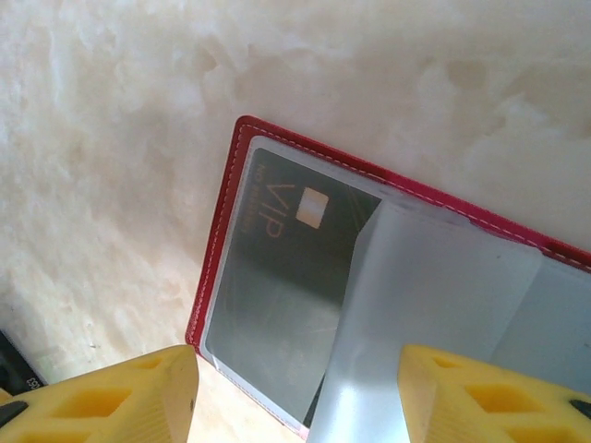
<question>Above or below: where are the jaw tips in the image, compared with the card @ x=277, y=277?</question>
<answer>In the image, the jaw tips are below the card @ x=277, y=277.</answer>
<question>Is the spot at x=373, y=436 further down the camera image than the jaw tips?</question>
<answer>Yes.</answer>
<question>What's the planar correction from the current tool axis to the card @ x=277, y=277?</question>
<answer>0.7 centimeters to the left and 0.2 centimeters up, then it's aligned.</answer>
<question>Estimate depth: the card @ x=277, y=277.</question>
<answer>The camera is 12.6 centimeters from the card @ x=277, y=277.</answer>
